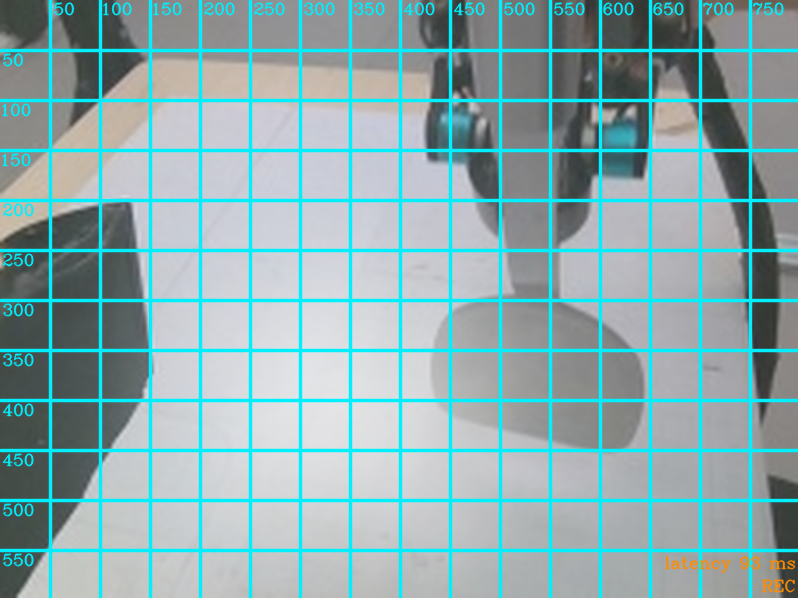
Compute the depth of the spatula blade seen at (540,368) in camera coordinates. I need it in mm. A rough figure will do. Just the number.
310

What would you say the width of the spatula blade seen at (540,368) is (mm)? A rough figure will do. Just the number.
86

